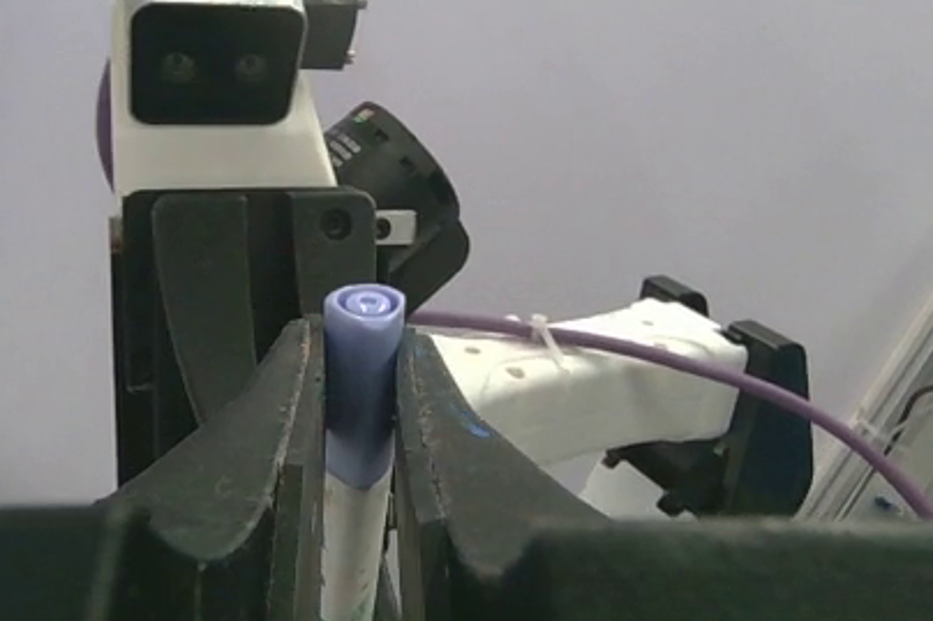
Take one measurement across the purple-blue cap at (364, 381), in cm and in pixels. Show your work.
Real span ≈ 3.1 cm
Edge pixels: (364, 285), (364, 488)
Span in pixels = 488 - 285 = 203 px
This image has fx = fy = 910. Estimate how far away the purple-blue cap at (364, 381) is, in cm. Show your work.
Distance from the camera = focal length · real span / span in pixels = 910 · 3.1 / 203 = 13.9 cm
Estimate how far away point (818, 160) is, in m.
0.743
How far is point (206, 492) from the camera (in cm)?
8.2
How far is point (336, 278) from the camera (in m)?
0.215
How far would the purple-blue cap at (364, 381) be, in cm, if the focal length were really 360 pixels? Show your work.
Distance from the camera = focal length · real span / span in pixels = 360 · 3.1 / 203 = 5.5 cm
